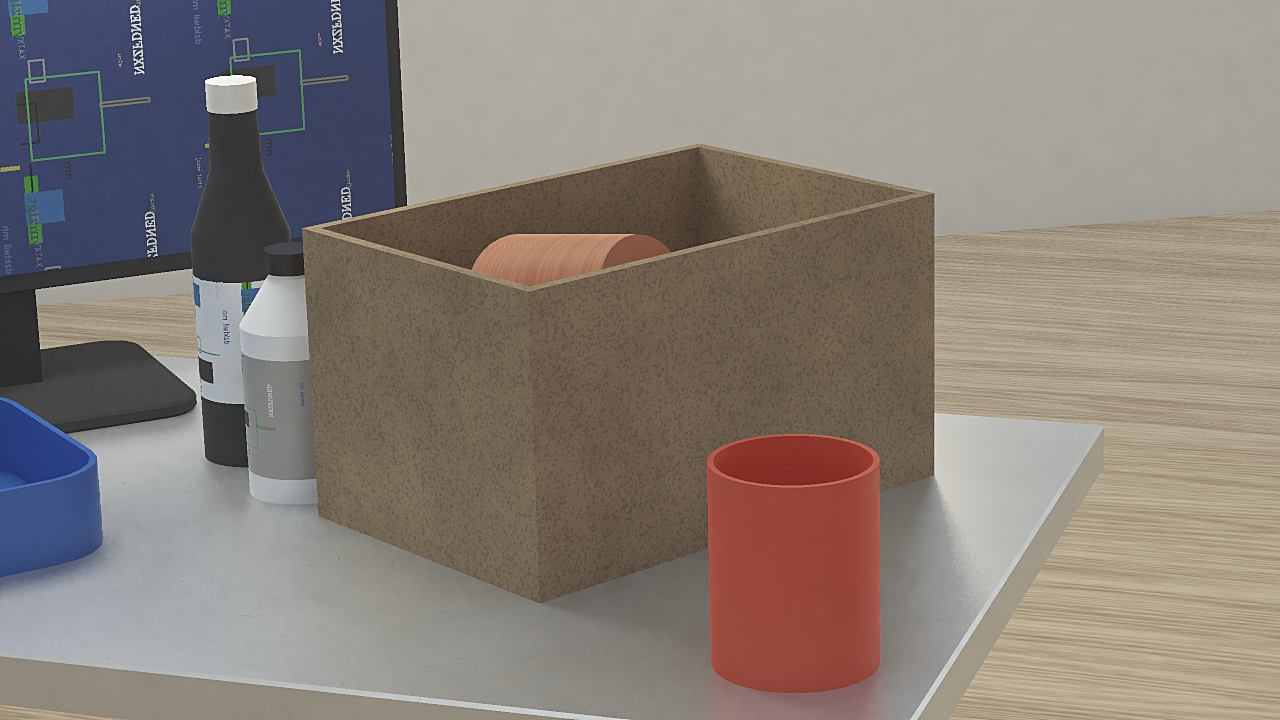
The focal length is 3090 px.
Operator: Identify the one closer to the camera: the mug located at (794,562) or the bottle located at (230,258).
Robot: mug
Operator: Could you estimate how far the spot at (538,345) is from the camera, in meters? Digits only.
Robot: 1.59
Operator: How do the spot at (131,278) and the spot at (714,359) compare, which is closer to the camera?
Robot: spot at (714,359)
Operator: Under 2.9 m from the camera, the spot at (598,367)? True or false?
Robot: true
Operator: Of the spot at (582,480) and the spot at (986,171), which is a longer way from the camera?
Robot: spot at (986,171)
